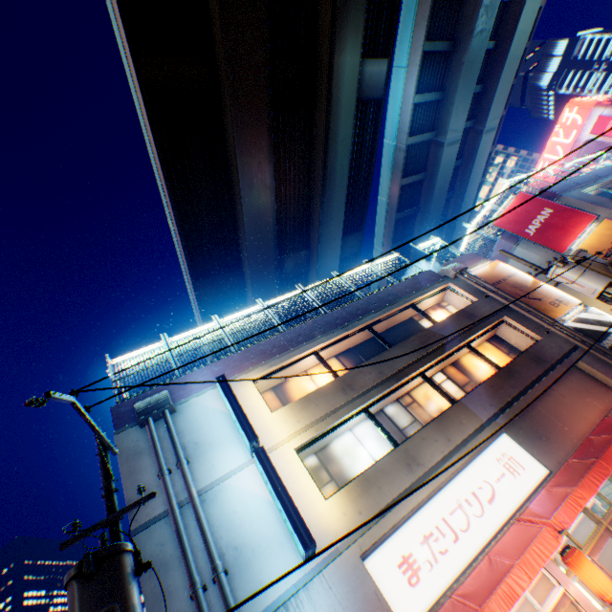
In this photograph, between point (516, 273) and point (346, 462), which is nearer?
point (346, 462)

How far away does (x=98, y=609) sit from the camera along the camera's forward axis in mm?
3883

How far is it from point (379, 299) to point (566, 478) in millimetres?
8828

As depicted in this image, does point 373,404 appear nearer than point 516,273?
Yes

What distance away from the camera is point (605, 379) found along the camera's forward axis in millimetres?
11445

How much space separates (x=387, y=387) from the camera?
10.8 metres

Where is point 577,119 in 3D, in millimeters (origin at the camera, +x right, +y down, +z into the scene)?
(46041, -31750, 51969)

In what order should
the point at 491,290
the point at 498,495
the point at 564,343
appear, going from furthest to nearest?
the point at 491,290 > the point at 564,343 > the point at 498,495

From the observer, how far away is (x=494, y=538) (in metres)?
7.79

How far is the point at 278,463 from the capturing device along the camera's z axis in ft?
28.9

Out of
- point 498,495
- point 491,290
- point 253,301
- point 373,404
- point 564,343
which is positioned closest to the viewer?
point 498,495

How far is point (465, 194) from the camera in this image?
3334 centimetres

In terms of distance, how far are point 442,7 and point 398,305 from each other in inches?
903

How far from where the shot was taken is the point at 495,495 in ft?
27.9

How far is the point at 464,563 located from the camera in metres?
7.36

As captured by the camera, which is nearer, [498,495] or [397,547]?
[397,547]

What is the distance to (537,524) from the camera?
23.4 ft

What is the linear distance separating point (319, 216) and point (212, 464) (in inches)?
822

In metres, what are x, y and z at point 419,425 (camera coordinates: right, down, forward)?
(4.04, 4.24, 10.91)

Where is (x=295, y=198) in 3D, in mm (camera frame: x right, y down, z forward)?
(-898, -8784, 24984)

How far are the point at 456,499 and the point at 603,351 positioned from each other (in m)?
9.12

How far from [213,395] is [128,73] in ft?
59.9

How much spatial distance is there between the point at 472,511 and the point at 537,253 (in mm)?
16011
